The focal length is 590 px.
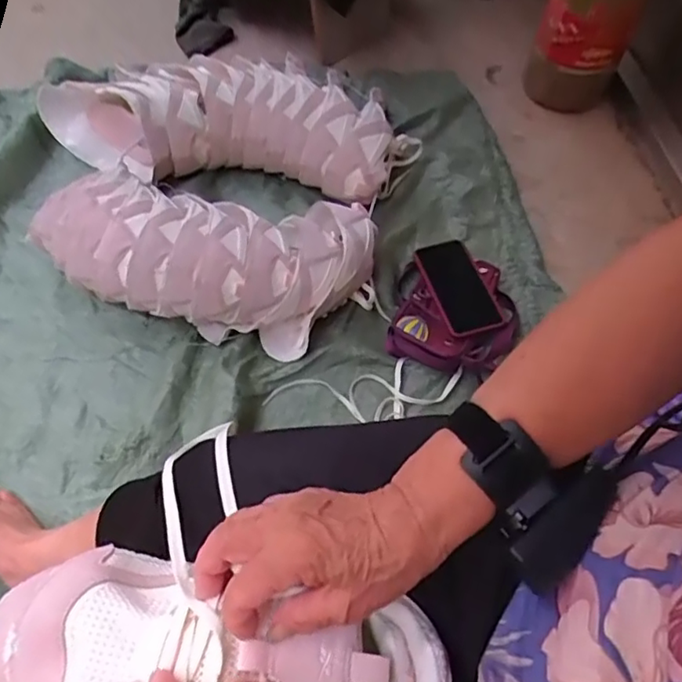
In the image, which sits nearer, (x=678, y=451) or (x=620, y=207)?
(x=678, y=451)

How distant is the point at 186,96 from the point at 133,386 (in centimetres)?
44.1

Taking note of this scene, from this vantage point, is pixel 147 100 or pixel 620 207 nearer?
pixel 147 100

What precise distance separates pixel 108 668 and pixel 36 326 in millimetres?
635

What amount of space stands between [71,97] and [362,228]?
0.495 metres

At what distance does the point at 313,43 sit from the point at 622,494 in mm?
1040

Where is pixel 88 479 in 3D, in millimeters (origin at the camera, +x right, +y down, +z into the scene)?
(-314, 172, 733)

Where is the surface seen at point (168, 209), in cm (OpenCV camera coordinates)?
(-22.5, -17.1, 76.6)

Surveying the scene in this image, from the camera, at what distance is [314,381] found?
2.704 ft

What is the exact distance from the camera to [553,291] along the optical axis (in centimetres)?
88.8

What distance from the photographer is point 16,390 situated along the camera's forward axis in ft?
2.585

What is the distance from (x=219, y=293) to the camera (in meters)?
0.737

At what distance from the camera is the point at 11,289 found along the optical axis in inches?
33.62

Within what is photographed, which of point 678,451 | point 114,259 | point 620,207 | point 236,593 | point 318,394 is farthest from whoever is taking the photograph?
point 620,207

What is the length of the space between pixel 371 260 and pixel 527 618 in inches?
22.53

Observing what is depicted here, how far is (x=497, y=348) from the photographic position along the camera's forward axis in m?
0.823

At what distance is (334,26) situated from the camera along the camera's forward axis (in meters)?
1.047

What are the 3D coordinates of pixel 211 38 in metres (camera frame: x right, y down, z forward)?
(-0.249, -0.581, 1.132)

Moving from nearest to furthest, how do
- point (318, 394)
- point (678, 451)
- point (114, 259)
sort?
point (678, 451) → point (114, 259) → point (318, 394)

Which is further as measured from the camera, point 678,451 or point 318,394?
point 318,394

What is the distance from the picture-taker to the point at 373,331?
86.4 centimetres

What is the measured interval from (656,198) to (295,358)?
72.5cm

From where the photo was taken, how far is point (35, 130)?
932mm
